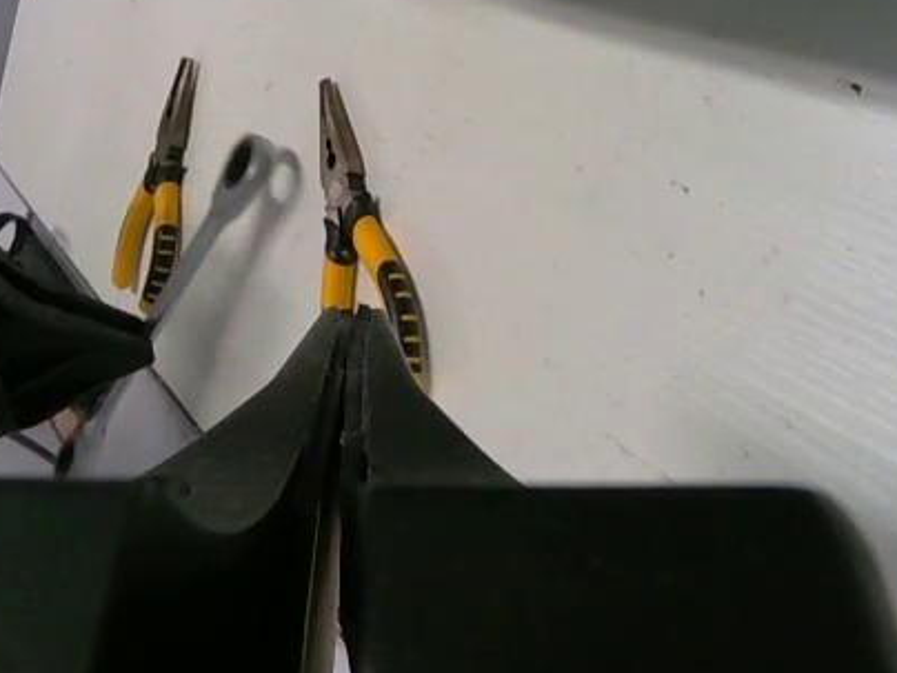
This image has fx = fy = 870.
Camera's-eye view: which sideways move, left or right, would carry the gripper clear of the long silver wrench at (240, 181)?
Right.

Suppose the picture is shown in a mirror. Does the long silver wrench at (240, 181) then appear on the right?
Yes.

